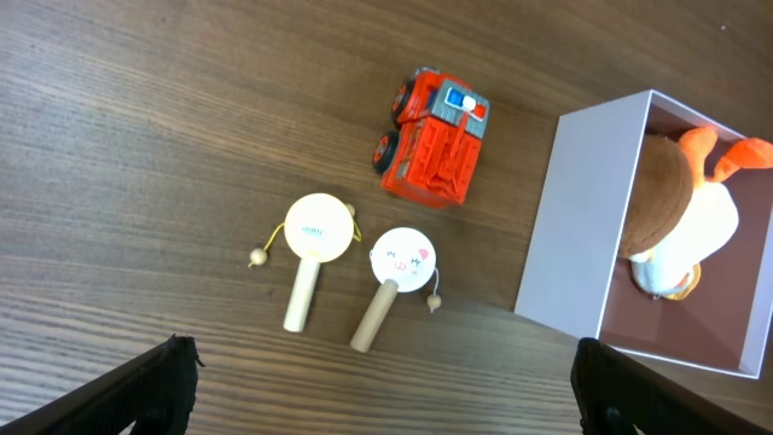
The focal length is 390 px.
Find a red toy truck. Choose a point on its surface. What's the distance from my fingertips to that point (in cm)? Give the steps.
Where the fingertips would meet: pixel (383, 356), depth ≈ 9.5 cm
Red toy truck: pixel (425, 156), depth ≈ 25.3 cm
Ahead = object depth − fingertip depth = 25.3 − 9.5 = 15.8 cm
Right of the fingertips ≈ 2.6 cm
Down from the fingertips ≈ -7.3 cm
Distance = √(ahead² + right² + down²) = √(15.8² + 2.6² + (-7.3)²) = 17.6 cm
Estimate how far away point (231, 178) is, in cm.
27.9
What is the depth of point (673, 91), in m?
0.42
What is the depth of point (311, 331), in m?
0.30
